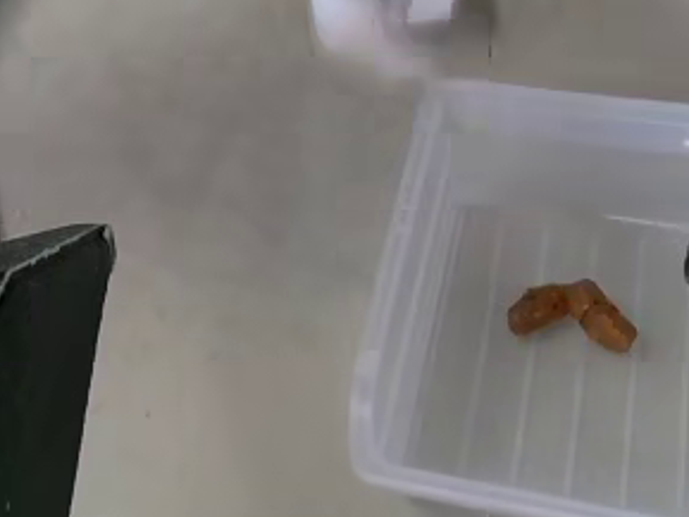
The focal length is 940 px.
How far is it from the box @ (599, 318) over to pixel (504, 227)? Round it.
4cm
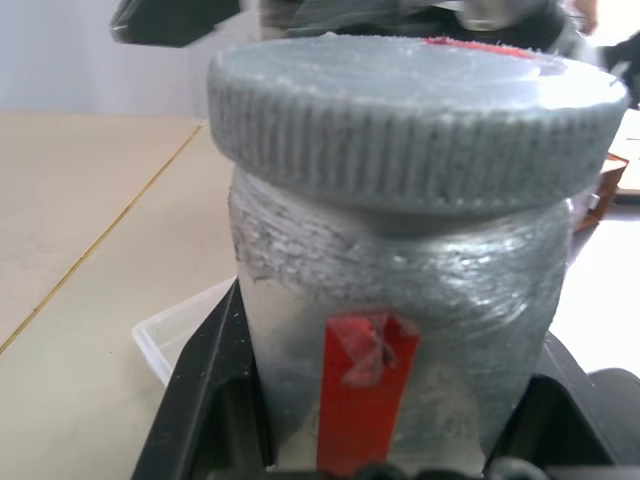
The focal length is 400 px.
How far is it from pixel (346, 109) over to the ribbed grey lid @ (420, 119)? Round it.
1cm
